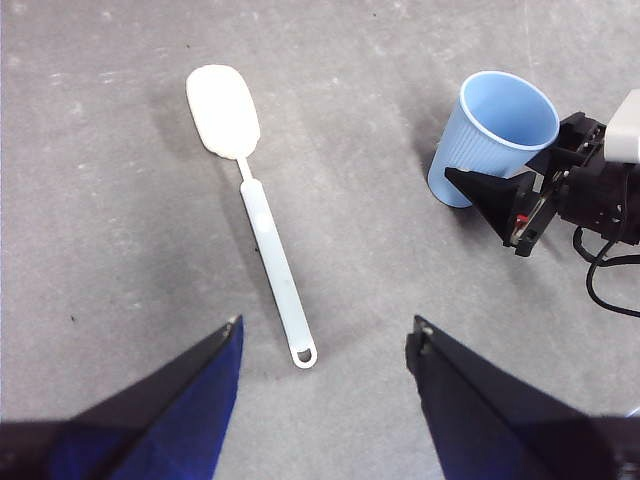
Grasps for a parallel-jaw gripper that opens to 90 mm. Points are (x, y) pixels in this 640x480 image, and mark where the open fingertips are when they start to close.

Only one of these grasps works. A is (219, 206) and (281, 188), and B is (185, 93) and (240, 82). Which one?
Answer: A

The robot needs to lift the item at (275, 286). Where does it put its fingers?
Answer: [[215, 177], [272, 164]]

